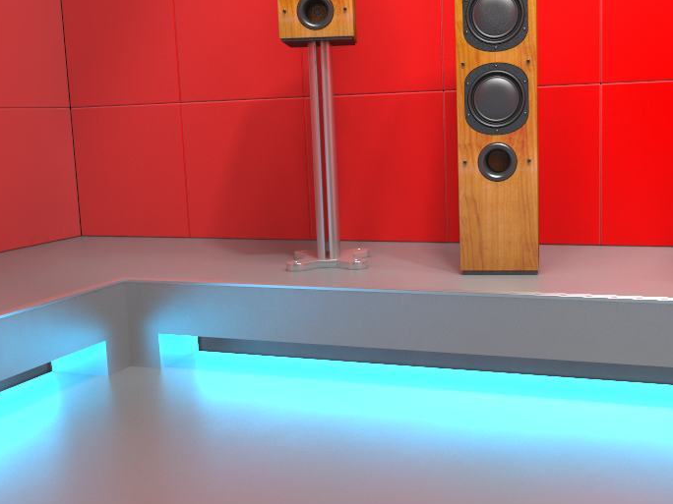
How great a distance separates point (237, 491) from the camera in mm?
1614

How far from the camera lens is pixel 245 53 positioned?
309 centimetres

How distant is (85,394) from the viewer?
226 centimetres

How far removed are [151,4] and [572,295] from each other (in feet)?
6.56

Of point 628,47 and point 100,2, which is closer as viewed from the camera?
point 628,47

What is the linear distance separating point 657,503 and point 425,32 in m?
1.78

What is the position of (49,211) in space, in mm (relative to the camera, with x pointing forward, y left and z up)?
(3334, 1075, 152)

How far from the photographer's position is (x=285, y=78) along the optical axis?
3.04 meters

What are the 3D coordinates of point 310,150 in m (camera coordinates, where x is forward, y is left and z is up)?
(3.04, 0.09, 0.35)

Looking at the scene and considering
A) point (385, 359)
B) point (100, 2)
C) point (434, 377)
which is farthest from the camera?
point (100, 2)

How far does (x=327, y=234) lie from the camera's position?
2604mm

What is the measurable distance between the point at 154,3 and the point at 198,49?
243 millimetres

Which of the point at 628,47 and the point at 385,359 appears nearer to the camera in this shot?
the point at 385,359

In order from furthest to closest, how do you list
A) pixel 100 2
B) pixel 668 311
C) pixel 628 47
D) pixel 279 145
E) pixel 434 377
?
pixel 100 2, pixel 279 145, pixel 628 47, pixel 434 377, pixel 668 311

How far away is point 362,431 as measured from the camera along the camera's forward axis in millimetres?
1886

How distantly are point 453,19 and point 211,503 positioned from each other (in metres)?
1.79

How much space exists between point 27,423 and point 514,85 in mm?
1428

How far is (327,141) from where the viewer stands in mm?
2462

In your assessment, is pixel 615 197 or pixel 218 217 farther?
pixel 218 217

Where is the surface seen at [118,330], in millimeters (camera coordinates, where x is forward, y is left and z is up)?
(2445, 601, -217)

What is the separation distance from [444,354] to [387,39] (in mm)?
1121

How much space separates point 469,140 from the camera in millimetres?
2238

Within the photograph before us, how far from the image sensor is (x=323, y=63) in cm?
243
